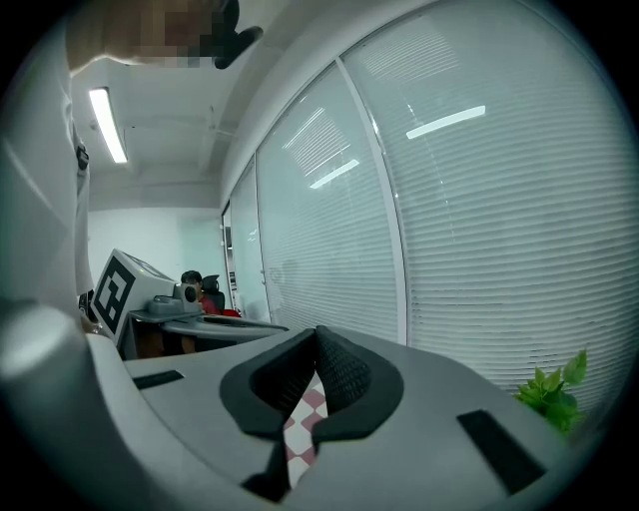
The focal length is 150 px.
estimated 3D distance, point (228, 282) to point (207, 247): 33.5in
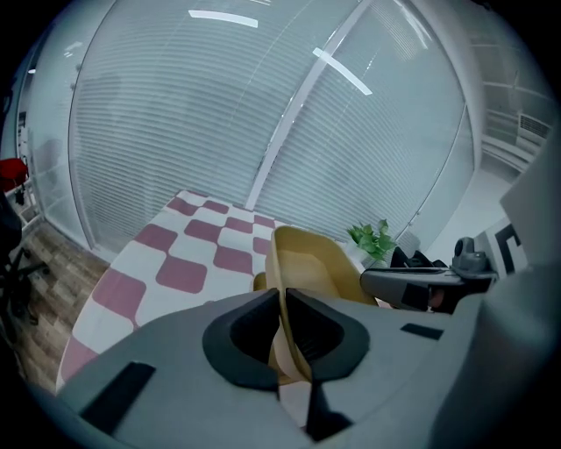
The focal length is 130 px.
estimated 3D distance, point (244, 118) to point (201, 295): 19.3in
